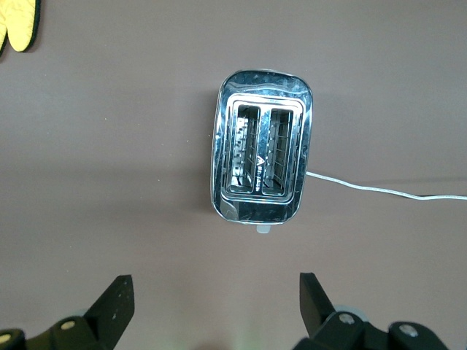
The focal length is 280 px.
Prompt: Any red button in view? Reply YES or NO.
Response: NO.

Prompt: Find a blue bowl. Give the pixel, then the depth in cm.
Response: No blue bowl visible.

